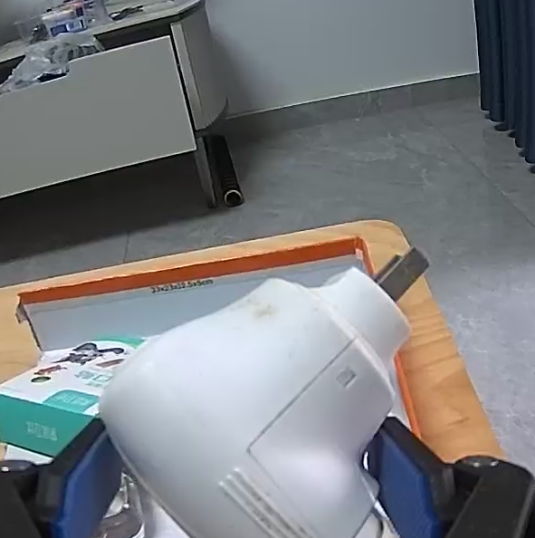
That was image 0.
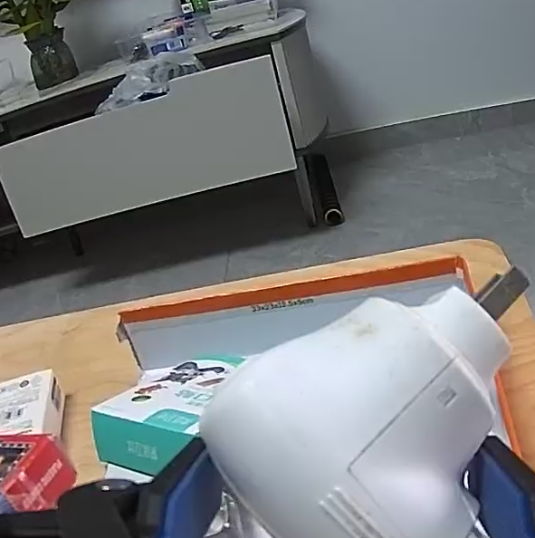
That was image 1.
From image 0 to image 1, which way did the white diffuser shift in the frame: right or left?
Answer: right
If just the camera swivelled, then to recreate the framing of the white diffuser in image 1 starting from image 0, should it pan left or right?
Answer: left
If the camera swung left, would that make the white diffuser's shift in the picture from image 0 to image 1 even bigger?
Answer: yes
